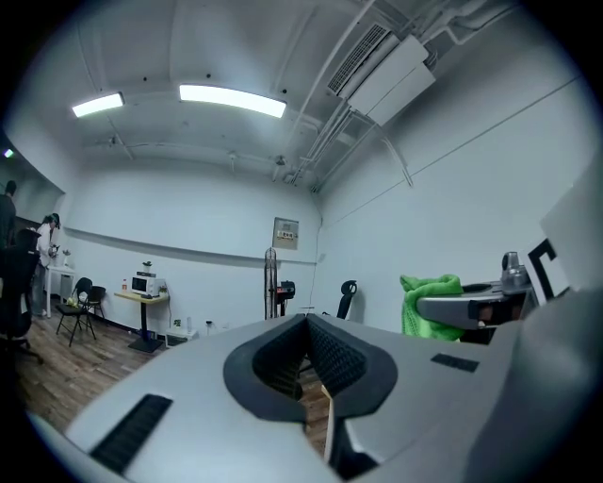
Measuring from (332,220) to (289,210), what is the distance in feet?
2.596

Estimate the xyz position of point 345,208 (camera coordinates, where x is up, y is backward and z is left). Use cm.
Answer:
(51.6, -211.8, -65.1)

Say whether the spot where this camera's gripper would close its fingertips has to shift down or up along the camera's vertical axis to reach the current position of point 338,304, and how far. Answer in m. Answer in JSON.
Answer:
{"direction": "down", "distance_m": 0.845}

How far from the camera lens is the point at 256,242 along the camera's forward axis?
2232 millimetres

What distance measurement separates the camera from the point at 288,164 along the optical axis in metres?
2.319

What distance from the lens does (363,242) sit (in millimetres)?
1714

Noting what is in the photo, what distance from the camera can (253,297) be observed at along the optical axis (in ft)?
6.948

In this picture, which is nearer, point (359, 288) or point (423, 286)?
point (423, 286)

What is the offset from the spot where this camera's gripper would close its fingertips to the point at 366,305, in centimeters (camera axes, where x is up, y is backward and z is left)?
(-67.6, -138.7, -73.3)

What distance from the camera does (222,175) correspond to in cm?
219.4

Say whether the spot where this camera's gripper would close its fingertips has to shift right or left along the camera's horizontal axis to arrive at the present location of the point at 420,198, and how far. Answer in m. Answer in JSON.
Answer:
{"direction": "right", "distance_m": 1.088}

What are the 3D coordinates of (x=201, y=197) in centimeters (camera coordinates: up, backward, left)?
(73.2, -198.7, 166.6)

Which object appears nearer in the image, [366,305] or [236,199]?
[366,305]

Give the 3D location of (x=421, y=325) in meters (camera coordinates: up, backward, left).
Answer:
(-0.097, -0.122, -0.137)

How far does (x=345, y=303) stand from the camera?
1.326 metres

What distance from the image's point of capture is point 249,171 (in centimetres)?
241.5

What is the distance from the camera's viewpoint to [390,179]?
1400 millimetres

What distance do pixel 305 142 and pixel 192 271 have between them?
2.670 meters

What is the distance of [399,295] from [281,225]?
6.550 ft

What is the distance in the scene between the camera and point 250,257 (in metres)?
2.146

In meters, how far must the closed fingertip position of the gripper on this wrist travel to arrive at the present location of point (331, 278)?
2.208

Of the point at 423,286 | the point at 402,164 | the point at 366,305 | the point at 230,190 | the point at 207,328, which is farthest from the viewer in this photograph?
the point at 230,190

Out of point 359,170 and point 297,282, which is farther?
point 297,282

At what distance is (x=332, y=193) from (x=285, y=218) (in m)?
0.961

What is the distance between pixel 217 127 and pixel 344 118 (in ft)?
5.975

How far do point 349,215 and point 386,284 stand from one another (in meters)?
1.104

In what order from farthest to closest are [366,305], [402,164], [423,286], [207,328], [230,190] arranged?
[230,190]
[207,328]
[366,305]
[402,164]
[423,286]
